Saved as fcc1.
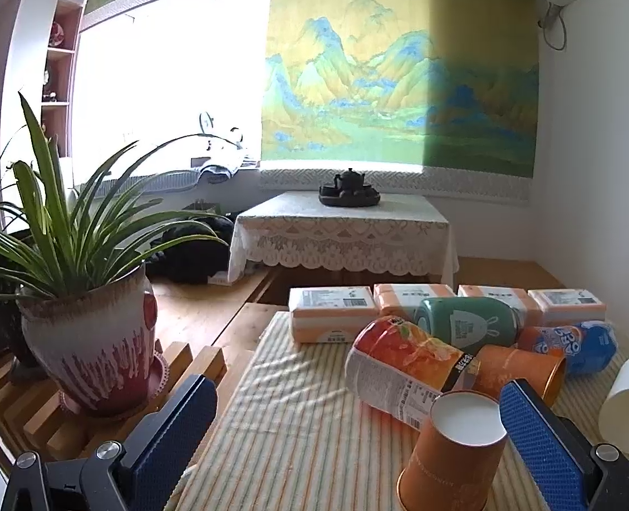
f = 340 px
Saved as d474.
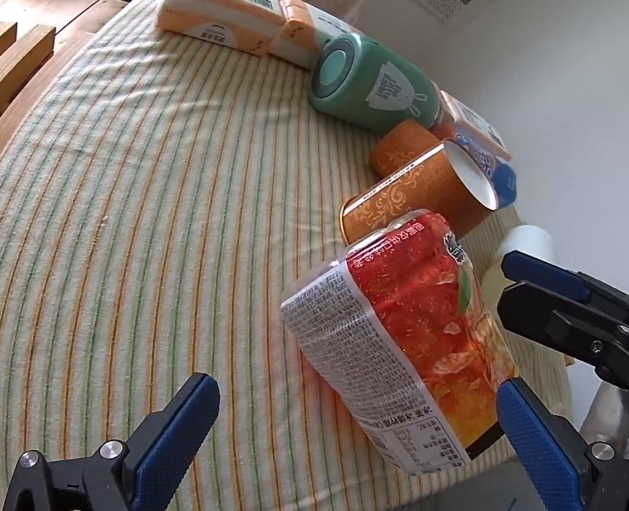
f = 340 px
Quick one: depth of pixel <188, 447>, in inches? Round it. 3
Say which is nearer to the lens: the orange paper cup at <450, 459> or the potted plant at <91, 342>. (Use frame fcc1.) orange paper cup
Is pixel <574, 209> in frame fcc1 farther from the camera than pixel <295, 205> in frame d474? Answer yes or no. Yes.
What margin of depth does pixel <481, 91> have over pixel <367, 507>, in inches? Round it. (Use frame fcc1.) 50
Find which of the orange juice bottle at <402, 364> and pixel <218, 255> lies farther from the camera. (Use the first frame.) pixel <218, 255>
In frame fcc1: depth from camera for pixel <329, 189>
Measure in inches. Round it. 53
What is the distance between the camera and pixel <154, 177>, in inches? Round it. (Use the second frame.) 7
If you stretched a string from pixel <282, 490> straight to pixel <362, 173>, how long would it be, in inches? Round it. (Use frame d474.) 9
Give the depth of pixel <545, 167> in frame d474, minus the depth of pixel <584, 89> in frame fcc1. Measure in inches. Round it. -6
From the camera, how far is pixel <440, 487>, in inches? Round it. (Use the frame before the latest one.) 7
